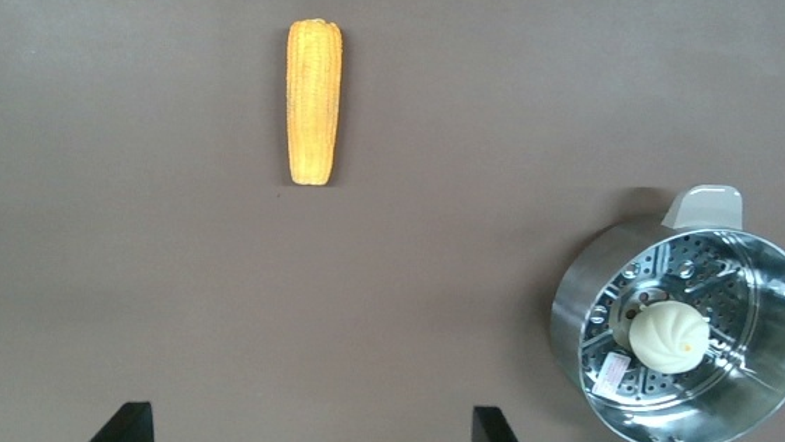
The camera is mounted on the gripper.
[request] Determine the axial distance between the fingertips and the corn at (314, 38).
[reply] Close to 348 millimeters.
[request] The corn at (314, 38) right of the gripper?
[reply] no
